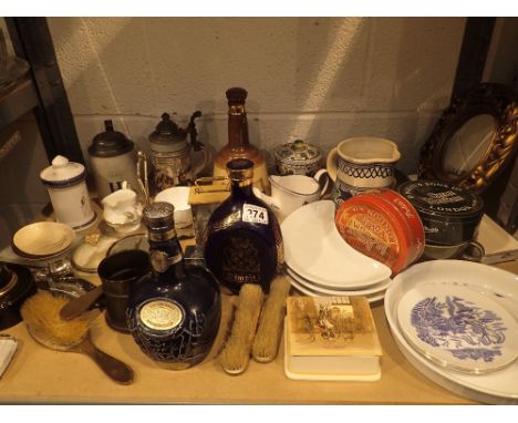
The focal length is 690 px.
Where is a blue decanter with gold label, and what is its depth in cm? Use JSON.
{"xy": [173, 300], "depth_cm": 92.7}
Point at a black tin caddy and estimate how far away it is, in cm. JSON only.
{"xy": [445, 210], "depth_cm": 105.7}
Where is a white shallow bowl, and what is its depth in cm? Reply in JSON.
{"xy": [327, 250], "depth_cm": 110.7}
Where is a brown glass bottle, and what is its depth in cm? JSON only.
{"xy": [239, 140], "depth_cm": 122.2}
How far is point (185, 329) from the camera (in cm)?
92.4
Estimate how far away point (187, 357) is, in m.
0.940
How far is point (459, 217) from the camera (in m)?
1.045
